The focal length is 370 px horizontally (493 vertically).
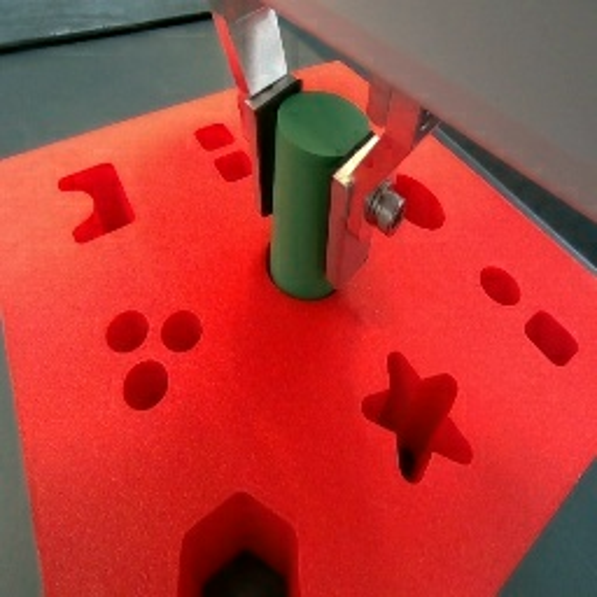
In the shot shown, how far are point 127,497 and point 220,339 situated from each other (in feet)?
0.160

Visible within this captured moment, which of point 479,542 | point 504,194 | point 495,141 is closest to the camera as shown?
point 495,141

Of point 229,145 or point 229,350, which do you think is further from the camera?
point 229,145

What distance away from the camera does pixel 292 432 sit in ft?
0.399

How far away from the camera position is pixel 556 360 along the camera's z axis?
0.158 meters

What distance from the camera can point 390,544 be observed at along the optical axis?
11.1 cm

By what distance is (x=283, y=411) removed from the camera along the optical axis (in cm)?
12.4

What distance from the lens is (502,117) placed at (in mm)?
69

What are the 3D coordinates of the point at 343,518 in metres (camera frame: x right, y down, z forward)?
(0.016, 0.052, 0.114)

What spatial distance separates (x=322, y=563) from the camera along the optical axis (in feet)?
0.339

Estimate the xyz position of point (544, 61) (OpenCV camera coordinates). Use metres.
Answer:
(0.043, -0.030, 0.062)

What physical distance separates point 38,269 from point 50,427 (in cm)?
5.4

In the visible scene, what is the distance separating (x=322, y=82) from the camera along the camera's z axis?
10.24 inches

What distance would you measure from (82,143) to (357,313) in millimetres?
158

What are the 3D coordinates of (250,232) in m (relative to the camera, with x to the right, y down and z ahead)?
(-0.019, -0.023, 0.166)

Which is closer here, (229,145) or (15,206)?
(15,206)

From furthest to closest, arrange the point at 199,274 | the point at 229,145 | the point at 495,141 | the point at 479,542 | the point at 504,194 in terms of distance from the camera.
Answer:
1. the point at 504,194
2. the point at 229,145
3. the point at 199,274
4. the point at 479,542
5. the point at 495,141

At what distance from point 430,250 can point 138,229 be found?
0.133 metres

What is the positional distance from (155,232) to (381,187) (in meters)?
0.100

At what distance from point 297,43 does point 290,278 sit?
0.323 m

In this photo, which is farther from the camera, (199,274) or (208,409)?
(199,274)

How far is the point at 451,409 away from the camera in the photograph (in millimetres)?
136

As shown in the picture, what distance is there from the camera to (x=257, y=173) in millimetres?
145
